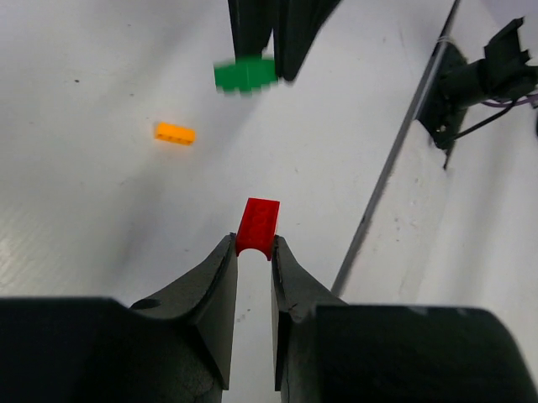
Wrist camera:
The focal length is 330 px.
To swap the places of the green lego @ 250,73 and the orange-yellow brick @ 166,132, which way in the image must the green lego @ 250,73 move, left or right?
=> left
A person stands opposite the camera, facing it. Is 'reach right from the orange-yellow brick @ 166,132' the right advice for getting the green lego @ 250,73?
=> no
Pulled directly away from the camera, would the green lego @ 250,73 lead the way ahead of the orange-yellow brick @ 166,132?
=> no
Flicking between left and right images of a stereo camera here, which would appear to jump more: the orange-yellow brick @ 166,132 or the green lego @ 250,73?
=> the green lego
